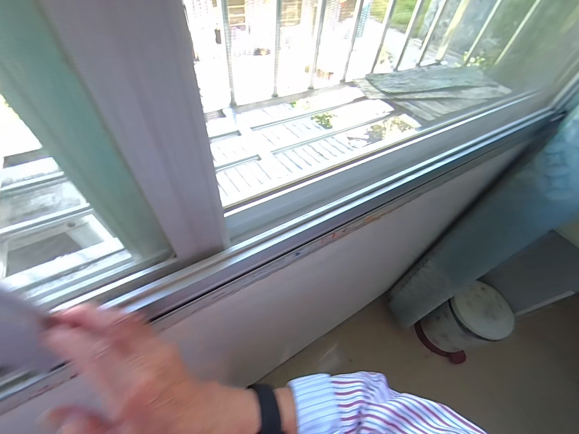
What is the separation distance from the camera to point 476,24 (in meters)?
0.762

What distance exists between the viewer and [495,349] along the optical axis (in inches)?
49.94

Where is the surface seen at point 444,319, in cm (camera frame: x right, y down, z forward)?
(69.0, 45.5, 110.7)

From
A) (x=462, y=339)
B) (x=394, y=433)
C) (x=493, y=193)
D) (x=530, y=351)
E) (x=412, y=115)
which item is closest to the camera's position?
(x=394, y=433)

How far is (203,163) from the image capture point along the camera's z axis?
0.596 feet

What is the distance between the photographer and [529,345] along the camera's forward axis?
4.078 ft

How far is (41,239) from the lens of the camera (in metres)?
0.416

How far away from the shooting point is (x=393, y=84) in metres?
0.668

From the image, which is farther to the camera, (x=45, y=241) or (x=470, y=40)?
(x=470, y=40)

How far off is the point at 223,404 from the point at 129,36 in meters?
0.271

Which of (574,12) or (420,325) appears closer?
(574,12)

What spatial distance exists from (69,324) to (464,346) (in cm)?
133.3

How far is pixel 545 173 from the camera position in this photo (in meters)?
0.576

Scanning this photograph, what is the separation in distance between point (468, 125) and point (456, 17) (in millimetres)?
597

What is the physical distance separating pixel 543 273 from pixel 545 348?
2.142 ft

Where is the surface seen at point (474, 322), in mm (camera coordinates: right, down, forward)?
(725, 413, 977)

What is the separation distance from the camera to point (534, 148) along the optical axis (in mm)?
584

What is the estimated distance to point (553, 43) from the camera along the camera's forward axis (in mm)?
650

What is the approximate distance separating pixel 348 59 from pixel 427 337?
4.187 feet

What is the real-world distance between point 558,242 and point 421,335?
0.724 m

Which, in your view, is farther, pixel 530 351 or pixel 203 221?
pixel 530 351

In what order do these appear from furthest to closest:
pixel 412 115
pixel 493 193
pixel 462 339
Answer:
1. pixel 462 339
2. pixel 493 193
3. pixel 412 115

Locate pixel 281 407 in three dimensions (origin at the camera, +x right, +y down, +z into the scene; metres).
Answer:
(-0.008, 0.191, 0.249)
